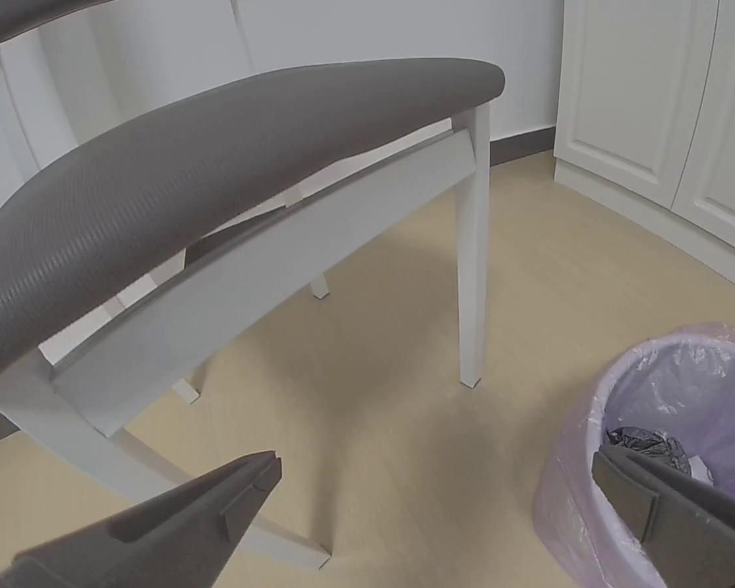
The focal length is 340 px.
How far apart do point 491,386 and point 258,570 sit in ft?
1.37

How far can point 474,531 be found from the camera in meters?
0.35

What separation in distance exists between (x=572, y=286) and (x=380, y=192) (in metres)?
0.57

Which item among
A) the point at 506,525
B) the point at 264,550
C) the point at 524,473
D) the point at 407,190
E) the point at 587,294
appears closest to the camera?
the point at 407,190

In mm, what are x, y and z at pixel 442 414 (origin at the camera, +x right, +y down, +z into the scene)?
(107, 178, 478)

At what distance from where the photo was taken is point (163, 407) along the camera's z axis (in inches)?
23.12

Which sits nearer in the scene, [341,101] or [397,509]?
[341,101]

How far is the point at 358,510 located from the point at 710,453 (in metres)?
0.41

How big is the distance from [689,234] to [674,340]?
0.63 m

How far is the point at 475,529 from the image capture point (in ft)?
1.15

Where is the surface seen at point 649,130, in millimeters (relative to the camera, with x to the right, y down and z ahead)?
(627, -379, 562)

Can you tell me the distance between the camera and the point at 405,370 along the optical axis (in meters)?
0.55

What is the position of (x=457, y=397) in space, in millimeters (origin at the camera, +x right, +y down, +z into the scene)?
(133, 158, 494)

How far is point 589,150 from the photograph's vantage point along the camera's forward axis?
29.59 inches

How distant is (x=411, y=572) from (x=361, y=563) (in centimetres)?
6.1

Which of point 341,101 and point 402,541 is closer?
point 341,101

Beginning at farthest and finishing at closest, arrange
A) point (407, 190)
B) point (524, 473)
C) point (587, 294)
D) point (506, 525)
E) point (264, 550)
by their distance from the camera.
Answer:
point (587, 294), point (524, 473), point (506, 525), point (264, 550), point (407, 190)

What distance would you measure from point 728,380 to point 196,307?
407 millimetres

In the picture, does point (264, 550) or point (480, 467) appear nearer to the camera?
point (264, 550)

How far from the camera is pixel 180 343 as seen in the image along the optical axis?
0.15 m

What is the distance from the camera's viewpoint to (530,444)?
0.41 metres

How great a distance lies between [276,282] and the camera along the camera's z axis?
0.586 ft

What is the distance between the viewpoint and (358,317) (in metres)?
0.66
